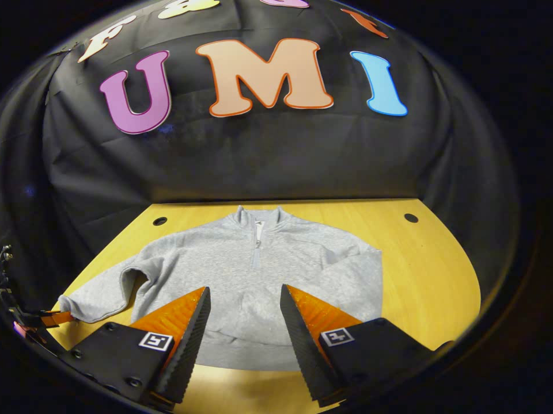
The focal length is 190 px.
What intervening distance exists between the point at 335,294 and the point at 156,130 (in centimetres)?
66.8

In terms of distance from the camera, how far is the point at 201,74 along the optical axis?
0.361m

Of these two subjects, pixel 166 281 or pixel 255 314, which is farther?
pixel 166 281

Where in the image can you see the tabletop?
(425, 270)

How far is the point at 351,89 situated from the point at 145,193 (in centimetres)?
84.4

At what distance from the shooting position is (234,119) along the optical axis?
47.7 cm

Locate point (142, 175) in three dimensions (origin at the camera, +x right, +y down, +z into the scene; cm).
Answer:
(-47.3, -13.8, 52.7)

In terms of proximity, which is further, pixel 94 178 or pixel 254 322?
pixel 94 178

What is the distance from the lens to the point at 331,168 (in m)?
0.562

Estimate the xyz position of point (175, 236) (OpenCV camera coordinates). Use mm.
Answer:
(-274, 92, 447)

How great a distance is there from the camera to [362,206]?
22.58 inches

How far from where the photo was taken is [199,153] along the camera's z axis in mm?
524

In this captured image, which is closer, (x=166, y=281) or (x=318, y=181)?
(x=166, y=281)

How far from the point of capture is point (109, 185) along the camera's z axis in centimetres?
48.6

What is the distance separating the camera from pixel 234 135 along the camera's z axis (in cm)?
50.6

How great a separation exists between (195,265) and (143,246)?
0.190 meters

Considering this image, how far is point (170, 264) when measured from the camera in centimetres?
37.5

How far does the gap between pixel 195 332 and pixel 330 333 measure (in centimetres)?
7.8
